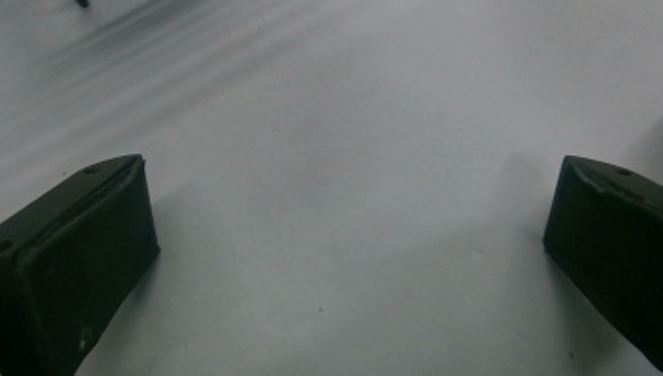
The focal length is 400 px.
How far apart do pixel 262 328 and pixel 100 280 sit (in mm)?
37

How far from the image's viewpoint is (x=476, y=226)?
10.3 centimetres

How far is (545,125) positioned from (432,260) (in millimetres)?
52

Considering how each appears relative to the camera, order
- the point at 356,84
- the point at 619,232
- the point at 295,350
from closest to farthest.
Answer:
the point at 619,232 → the point at 295,350 → the point at 356,84

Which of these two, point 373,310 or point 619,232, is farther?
point 373,310

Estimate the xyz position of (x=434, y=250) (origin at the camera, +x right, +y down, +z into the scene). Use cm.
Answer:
(2.5, 1.5, 10.0)

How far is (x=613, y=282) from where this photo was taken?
7.3 cm

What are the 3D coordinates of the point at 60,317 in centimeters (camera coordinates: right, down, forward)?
(-4.2, 2.0, 6.1)

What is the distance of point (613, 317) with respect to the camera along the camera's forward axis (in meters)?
0.074

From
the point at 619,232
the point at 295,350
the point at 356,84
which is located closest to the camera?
the point at 619,232

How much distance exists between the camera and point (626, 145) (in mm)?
112

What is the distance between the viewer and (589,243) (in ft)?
0.253

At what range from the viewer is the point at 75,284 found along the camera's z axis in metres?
0.063

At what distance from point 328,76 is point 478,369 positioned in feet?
0.276

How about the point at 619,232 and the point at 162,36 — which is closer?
the point at 619,232

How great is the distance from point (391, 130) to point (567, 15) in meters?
0.072

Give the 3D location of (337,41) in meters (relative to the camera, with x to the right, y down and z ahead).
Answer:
(0.002, -0.044, 0.120)

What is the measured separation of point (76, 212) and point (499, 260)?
0.091 metres

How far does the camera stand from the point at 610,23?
0.126 meters

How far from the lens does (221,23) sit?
12.2 centimetres

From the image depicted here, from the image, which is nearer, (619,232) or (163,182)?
(619,232)

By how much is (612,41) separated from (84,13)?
0.538 feet

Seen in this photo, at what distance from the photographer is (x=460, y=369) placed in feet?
0.299
